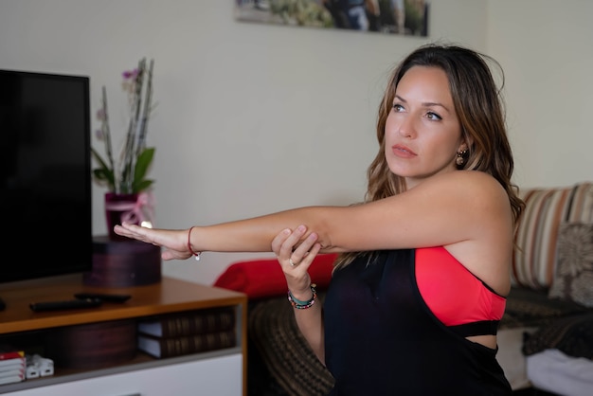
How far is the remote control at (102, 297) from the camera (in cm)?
241.3
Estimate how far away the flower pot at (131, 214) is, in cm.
271.9
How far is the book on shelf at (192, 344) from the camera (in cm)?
246.9
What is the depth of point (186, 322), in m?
2.479
